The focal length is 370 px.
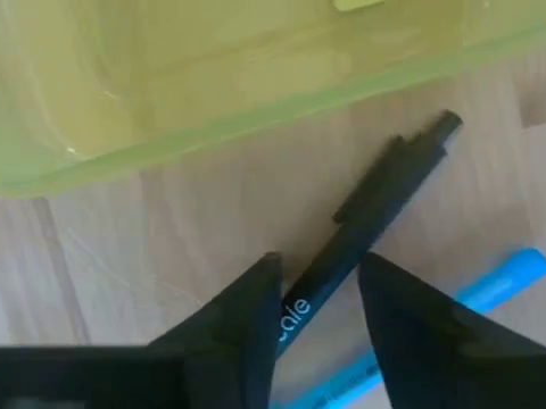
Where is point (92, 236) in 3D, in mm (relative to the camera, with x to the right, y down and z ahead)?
(-48, 9, 102)

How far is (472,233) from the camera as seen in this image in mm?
92

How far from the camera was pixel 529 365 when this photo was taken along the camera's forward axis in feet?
0.126

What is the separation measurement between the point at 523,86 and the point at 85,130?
0.111 metres

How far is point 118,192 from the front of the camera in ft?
0.326

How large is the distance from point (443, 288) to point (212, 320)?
6.3 cm

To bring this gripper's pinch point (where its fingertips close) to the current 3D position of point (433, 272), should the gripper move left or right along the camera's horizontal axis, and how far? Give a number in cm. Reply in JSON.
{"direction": "right", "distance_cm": 2.5}

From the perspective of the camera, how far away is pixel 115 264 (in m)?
0.102

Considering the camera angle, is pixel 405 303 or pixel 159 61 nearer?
pixel 405 303

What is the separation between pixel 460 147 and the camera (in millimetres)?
89

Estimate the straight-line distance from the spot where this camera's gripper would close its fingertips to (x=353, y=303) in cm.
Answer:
1.5

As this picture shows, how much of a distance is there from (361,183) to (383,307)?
0.031m

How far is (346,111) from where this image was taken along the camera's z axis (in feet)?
0.298

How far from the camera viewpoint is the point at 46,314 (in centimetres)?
10.6

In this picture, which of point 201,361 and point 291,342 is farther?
point 291,342

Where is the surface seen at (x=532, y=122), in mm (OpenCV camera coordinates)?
(64, -20, 86)

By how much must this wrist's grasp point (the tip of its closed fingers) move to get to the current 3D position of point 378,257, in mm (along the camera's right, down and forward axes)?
(10, -5, -16)

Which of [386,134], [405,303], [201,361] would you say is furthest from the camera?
[386,134]

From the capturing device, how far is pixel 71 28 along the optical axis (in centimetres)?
9.6

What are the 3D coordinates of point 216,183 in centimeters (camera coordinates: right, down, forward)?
(-1.4, -0.5, 9.6)

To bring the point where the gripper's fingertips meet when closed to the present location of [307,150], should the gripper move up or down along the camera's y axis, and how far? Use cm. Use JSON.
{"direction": "up", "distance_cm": 3.2}

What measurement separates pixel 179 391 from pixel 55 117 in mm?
90

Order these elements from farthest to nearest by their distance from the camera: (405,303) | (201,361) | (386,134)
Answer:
1. (386,134)
2. (405,303)
3. (201,361)

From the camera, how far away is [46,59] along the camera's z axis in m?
0.098

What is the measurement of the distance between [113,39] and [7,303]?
7.9cm

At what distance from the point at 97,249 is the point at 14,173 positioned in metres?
0.030

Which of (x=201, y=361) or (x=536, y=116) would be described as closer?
(x=201, y=361)
